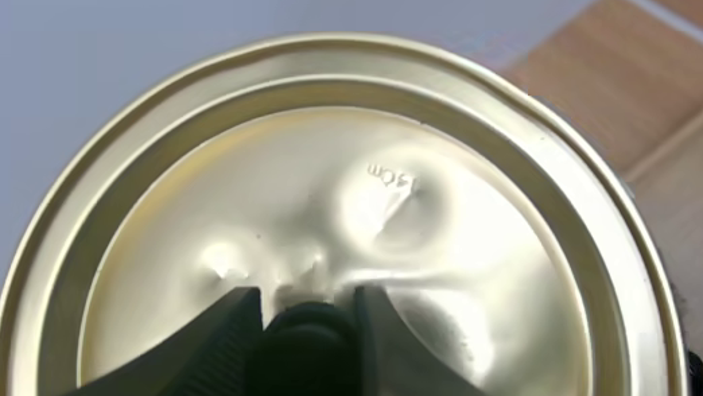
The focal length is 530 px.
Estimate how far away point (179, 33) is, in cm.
25.7
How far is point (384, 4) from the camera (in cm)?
32.8
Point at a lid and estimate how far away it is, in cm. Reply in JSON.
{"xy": [311, 167], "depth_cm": 15.0}
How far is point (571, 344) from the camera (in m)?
0.137
